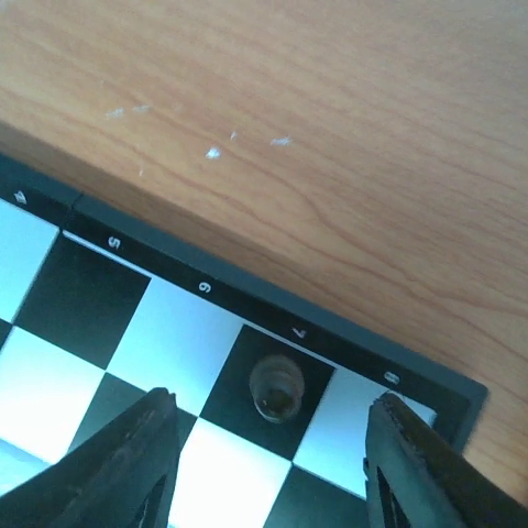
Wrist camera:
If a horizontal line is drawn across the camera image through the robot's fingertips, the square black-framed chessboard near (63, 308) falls above it.
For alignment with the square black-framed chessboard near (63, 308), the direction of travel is left.
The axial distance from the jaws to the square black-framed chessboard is 0.040 m.
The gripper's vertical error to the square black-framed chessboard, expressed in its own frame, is 0.002 m up.
